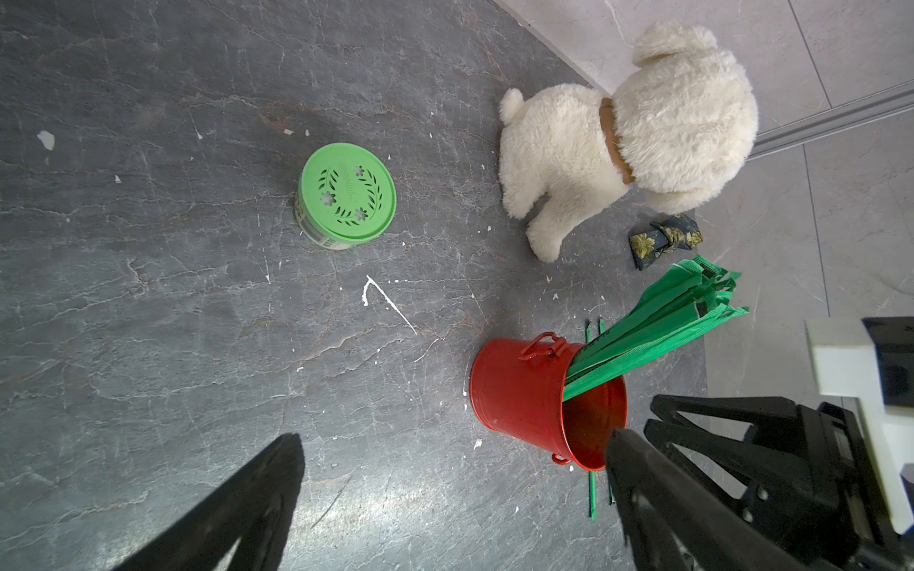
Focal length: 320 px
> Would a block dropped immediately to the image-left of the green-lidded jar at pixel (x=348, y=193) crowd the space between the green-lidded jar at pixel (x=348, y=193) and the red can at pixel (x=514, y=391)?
no
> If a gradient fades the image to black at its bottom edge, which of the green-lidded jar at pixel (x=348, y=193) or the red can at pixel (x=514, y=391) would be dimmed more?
the red can
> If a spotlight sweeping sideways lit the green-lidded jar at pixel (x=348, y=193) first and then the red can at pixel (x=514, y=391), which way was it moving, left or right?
right
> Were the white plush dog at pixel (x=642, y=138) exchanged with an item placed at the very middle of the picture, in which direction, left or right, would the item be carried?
right
